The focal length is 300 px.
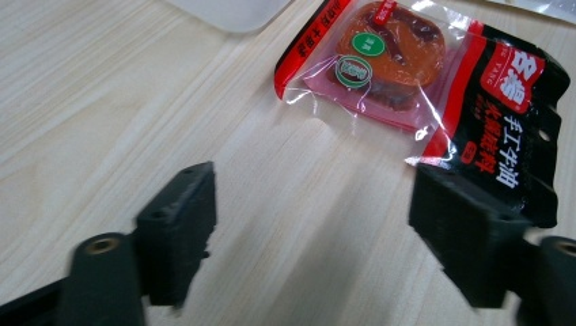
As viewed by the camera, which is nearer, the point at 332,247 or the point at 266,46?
the point at 332,247

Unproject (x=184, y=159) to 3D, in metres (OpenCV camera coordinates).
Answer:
(-0.050, -0.002, 0.141)

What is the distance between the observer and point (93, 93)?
0.506ft

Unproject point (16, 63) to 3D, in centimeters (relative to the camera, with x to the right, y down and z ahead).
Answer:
(-14.7, -5.4, 15.9)

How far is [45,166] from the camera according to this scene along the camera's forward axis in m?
0.134

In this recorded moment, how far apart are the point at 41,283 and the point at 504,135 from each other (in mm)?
219

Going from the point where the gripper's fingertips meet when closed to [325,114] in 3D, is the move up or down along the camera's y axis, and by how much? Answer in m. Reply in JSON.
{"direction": "up", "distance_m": 0.034}

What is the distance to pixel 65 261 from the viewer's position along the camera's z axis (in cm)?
11.8

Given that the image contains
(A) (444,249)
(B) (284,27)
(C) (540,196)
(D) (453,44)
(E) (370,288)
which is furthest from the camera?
(B) (284,27)

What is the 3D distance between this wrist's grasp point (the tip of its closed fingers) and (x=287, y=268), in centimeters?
3.9

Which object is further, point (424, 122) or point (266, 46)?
point (266, 46)

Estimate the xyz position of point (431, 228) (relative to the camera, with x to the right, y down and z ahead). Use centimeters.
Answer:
(4.2, 1.9, 8.5)

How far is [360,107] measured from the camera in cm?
15.2

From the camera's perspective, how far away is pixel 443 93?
5.99 inches

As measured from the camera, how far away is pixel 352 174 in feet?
0.477

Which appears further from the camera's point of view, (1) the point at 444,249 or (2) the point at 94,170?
(2) the point at 94,170

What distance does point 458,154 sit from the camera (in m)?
0.143

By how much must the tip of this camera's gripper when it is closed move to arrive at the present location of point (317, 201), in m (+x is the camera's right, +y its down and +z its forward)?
(0.004, 0.010, 0.024)

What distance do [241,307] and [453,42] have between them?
0.576 feet

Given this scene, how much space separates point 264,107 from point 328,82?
0.119ft

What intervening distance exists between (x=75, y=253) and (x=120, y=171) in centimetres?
8.4

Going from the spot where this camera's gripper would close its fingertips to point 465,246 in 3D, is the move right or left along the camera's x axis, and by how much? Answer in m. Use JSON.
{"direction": "right", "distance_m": 0.034}

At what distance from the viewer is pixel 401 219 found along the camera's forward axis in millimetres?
137

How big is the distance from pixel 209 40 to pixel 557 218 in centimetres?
20.8

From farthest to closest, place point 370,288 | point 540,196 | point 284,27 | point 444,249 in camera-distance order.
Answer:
1. point 284,27
2. point 540,196
3. point 370,288
4. point 444,249

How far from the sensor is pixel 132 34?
0.174m

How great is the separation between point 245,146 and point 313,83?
0.049 m
